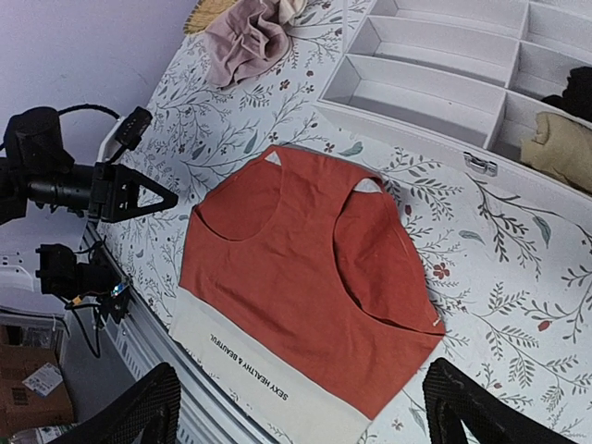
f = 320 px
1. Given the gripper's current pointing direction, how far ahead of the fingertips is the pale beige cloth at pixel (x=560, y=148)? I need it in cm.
10.6 centimeters.
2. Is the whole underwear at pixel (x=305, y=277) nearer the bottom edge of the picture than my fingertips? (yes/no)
No.
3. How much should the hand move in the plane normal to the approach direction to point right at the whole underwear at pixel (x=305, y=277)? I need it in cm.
0.8 centimeters to the right; 9.6 centimeters down.
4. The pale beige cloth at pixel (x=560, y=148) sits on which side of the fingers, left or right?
Right.
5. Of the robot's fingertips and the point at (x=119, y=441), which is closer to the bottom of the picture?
The point at (x=119, y=441).
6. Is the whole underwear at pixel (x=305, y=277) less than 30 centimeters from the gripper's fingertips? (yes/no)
Yes.
